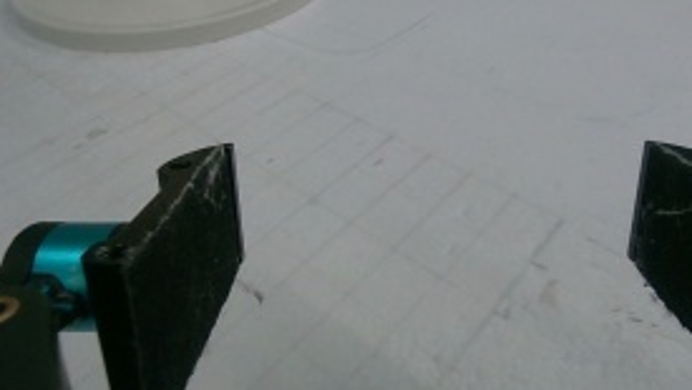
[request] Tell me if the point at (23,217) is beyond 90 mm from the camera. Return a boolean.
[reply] True
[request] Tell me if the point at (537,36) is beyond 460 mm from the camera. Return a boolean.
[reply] False
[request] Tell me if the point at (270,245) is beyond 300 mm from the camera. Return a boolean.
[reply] False
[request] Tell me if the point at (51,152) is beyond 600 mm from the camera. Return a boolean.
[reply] False
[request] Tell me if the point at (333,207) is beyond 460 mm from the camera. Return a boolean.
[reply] False
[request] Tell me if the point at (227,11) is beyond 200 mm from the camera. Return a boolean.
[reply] True
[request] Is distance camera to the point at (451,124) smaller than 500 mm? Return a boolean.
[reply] True
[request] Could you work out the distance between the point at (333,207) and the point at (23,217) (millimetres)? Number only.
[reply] 116
